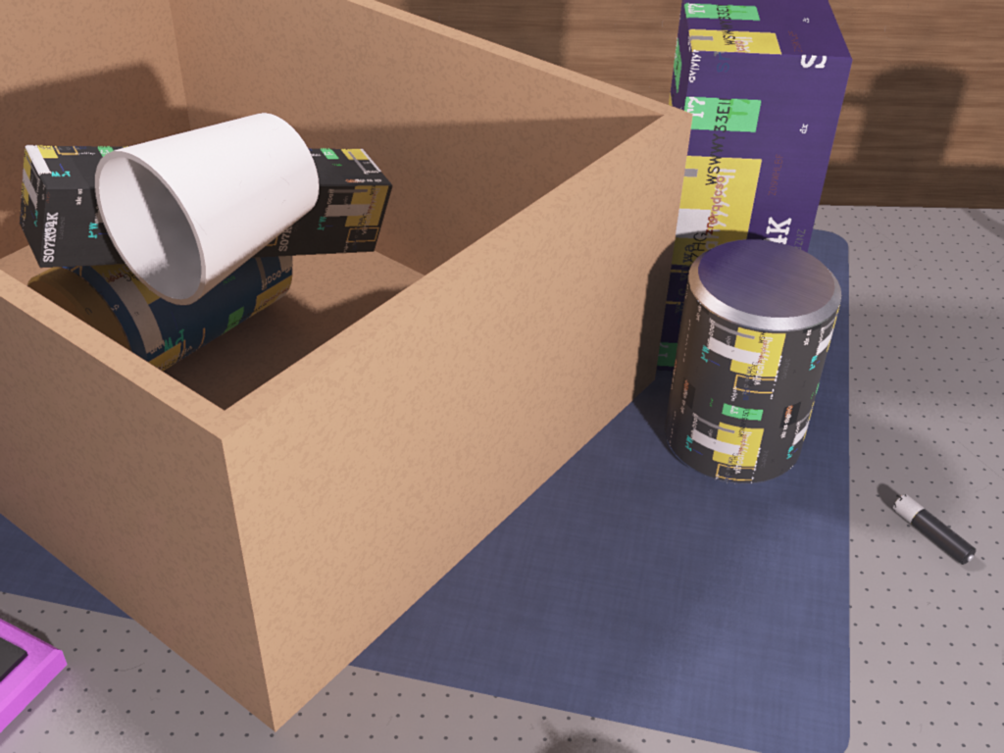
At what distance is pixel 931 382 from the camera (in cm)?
67.4

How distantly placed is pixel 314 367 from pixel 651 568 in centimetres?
22.9

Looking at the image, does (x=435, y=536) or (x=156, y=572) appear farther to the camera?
(x=435, y=536)

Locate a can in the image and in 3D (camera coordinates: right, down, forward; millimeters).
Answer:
[749, 359], at (118, -8, 548)

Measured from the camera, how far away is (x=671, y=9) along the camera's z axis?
40.36 inches

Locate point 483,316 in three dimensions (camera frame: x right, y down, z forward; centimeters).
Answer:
(-0.8, -2.5, 48.1)

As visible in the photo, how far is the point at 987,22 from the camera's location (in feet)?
3.387

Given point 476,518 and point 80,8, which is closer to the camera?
point 476,518

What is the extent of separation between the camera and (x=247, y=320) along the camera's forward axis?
699 millimetres

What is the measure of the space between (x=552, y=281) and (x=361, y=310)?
22.2cm

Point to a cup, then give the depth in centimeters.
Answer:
[217,195], 51.0 centimeters

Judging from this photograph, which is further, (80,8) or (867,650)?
(80,8)

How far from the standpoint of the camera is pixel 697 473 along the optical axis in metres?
0.612

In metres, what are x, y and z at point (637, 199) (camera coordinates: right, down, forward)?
(0.065, -0.085, 0.551)

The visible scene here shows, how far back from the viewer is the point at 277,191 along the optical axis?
0.539 metres

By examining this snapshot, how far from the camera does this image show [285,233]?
62.5 centimetres

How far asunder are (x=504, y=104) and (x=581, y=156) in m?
0.054

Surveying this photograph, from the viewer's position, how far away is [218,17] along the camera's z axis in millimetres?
739

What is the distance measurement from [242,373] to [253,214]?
0.156 meters
